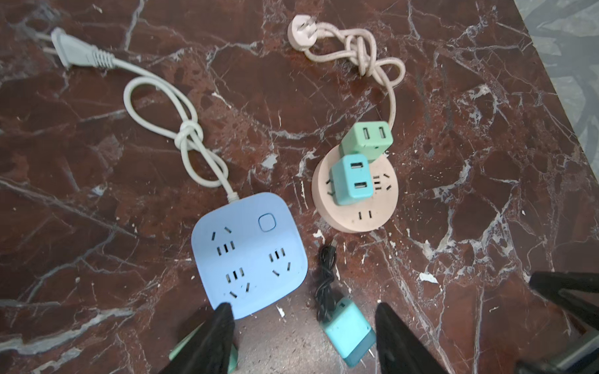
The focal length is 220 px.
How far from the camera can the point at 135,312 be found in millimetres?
214

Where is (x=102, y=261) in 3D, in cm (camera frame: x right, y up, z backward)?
(-18.8, -6.7, -21.8)

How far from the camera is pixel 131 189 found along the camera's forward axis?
0.774ft

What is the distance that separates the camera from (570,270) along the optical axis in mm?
330

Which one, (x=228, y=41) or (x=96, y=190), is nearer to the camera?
(x=96, y=190)

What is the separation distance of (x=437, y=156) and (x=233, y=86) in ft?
0.976

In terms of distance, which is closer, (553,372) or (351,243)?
(553,372)

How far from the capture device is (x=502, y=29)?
1.368 ft

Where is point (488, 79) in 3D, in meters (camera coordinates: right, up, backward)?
(0.329, 0.174, -0.380)

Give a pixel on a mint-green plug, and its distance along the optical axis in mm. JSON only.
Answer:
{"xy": [365, 139], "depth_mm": 217}

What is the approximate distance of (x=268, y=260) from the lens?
218 mm

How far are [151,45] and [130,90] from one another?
0.065m

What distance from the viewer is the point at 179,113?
0.856 ft

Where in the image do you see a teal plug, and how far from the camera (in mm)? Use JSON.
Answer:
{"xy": [350, 184], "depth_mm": 205}

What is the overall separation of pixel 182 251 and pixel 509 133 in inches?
20.14

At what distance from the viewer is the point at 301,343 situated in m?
0.237

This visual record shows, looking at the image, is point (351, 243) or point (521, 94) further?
point (521, 94)

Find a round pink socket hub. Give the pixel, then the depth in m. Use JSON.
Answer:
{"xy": [364, 215], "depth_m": 0.250}

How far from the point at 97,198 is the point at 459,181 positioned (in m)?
0.447

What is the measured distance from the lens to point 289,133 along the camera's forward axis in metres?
0.284
